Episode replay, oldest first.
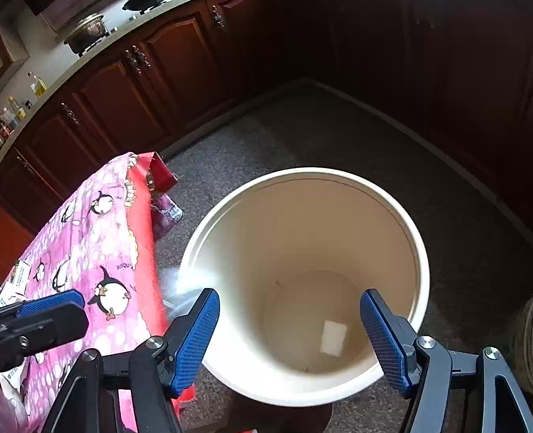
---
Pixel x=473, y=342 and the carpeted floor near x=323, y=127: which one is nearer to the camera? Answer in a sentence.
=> Pixel x=473, y=342 is closer to the camera.
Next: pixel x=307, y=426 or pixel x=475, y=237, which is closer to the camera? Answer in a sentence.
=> Pixel x=307, y=426 is closer to the camera.
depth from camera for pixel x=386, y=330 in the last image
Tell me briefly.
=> 7.8 cm.
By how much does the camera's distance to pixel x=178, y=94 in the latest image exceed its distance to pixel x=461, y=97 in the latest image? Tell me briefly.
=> 58.5 cm farther.
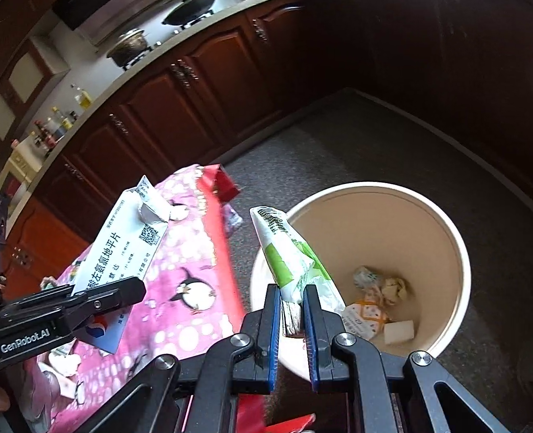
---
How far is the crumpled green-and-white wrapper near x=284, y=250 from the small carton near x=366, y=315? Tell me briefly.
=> About 37.5 cm apart.
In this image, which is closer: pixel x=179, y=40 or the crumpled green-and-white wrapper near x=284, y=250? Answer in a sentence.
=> It's the crumpled green-and-white wrapper near x=284, y=250.
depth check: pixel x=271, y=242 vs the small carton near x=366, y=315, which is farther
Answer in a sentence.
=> The small carton near x=366, y=315 sits farther back.
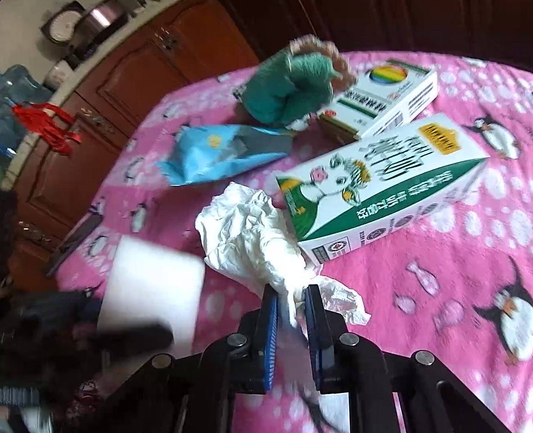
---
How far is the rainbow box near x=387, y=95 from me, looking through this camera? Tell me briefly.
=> 15.4 cm or so.
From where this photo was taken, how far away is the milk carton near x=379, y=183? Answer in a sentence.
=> The depth is 11.0 cm.
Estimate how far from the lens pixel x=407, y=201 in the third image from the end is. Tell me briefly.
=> Roughly 72.5 cm from the viewpoint.
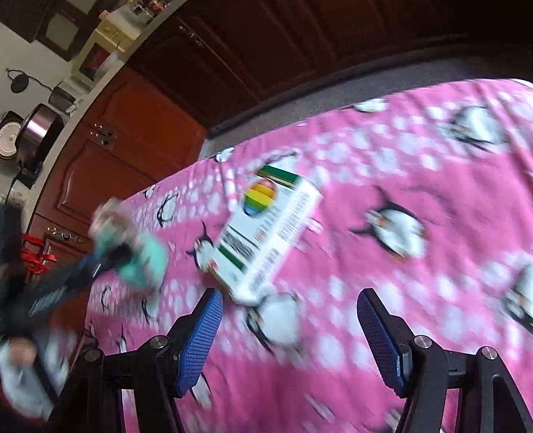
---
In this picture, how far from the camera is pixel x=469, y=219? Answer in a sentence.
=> Its depth is about 12.0 cm.
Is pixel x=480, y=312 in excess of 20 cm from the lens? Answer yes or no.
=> no
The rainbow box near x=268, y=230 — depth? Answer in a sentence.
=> The camera is 17.9 cm from the rainbow box near x=268, y=230.
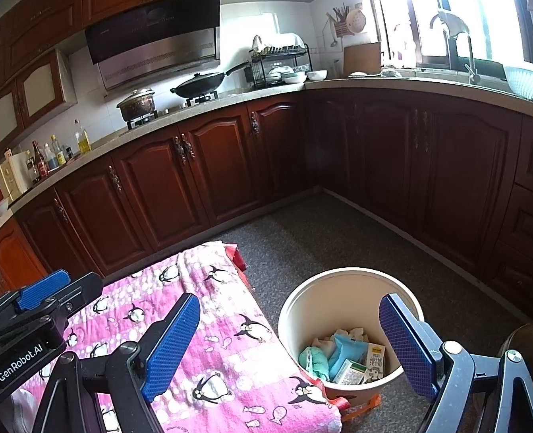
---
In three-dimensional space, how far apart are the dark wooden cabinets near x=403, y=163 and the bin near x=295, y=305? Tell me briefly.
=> 86.0 cm or so.
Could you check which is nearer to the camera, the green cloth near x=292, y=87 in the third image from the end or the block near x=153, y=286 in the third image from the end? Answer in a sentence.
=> The block is closest.
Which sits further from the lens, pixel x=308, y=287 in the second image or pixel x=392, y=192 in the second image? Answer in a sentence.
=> Pixel x=392, y=192 in the second image is farther.
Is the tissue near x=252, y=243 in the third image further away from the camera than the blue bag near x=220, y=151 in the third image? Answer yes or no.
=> no
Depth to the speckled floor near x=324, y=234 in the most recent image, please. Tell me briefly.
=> 134.6 cm from the camera.
